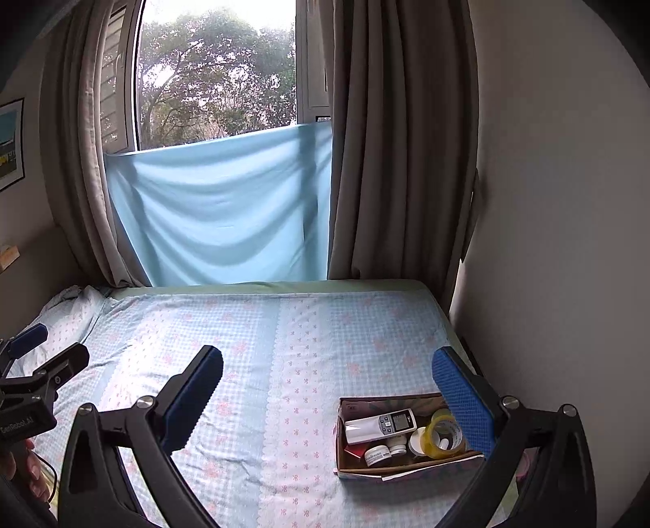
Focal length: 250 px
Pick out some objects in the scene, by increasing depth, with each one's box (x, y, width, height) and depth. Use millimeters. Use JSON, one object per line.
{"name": "yellow tape roll", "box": [420, 409, 45, 51], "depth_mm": 436}
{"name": "white remote control", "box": [344, 409, 73, 36], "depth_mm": 462}
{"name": "cardboard box", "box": [336, 393, 147, 89], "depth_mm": 500}
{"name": "gray curtain", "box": [317, 0, 161, 312], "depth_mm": 605}
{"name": "light blue cloth", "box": [105, 122, 227, 164], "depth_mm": 1071}

